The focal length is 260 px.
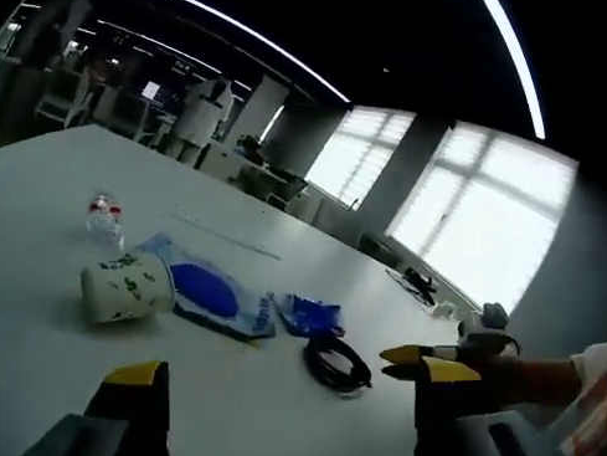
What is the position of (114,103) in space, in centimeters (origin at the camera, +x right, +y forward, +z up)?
(-189.8, 194.0, 132.7)

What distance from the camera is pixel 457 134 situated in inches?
108.45

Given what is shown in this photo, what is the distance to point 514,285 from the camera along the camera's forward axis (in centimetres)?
168.9

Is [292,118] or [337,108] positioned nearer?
[337,108]

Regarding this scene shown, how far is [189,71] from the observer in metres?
2.633

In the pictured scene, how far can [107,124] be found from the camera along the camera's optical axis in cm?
202.2

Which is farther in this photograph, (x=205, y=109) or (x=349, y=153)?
(x=349, y=153)

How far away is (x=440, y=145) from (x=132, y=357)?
3.519 m

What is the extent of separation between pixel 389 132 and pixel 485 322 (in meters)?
4.007

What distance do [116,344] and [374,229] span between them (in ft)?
10.743

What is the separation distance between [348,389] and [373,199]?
336.7 centimetres

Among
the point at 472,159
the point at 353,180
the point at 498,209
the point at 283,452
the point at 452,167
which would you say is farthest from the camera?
the point at 353,180

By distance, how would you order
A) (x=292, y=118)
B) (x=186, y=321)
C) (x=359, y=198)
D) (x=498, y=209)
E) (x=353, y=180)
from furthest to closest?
(x=292, y=118)
(x=353, y=180)
(x=359, y=198)
(x=498, y=209)
(x=186, y=321)

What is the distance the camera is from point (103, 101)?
90.53 inches

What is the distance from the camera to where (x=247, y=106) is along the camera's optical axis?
5.446 metres

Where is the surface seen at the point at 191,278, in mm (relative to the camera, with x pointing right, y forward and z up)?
(-152, 328, -68)

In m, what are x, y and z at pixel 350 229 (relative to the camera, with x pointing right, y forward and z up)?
(0.363, 1.995, -0.007)

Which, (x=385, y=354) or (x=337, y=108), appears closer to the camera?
(x=385, y=354)

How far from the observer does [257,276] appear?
0.492 meters

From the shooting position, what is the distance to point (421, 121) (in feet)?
10.797

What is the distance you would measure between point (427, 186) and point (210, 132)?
256.2 cm

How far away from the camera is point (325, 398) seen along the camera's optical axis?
277 millimetres

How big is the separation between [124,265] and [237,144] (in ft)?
12.682
